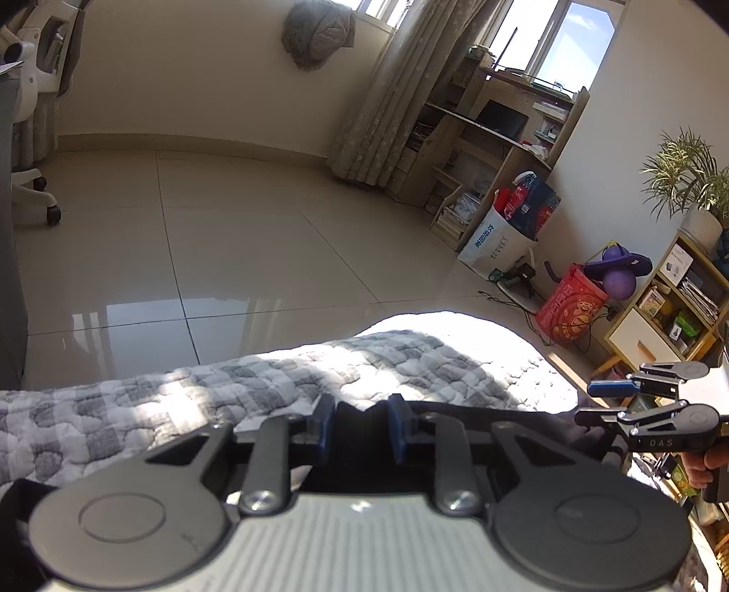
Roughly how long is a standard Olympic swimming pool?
50 metres.
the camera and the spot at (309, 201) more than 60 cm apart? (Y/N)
Y
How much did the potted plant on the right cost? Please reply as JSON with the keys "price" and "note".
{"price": null, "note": "The photo can't show what the plant cost."}
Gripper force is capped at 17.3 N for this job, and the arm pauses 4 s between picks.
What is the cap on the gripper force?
17.3 N
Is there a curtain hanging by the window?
Yes, there is.
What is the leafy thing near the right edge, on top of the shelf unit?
A potted plant.
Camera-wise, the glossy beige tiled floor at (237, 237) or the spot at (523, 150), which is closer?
the glossy beige tiled floor at (237, 237)
